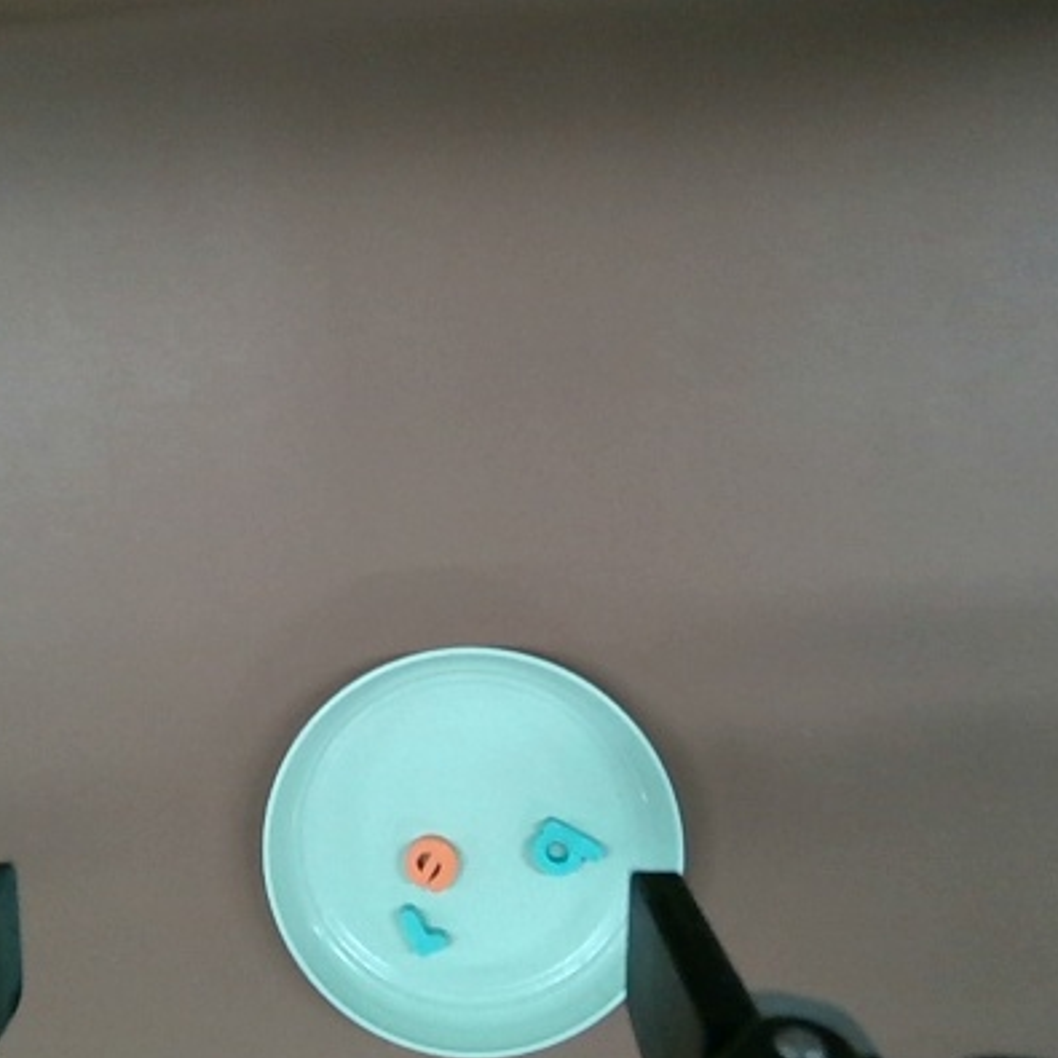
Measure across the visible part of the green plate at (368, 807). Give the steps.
Real size ~ 20.0 cm
Opposite edges: (381, 1038), (550, 661)
Apparent size = sqrt((550 - 381)**2 + (1038 - 661)**2) = 413 px
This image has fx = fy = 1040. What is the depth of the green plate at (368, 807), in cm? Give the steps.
Depth = focal length * real size / apparent size = 1040 * 20.0 / 413 = 50.4 cm
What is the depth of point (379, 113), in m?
0.50
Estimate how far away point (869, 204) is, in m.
0.49
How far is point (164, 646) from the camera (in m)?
0.52
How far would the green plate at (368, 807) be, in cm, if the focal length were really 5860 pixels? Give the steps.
Depth = focal length * real size / apparent size = 5860 * 20.0 / 413 = 283.8 cm
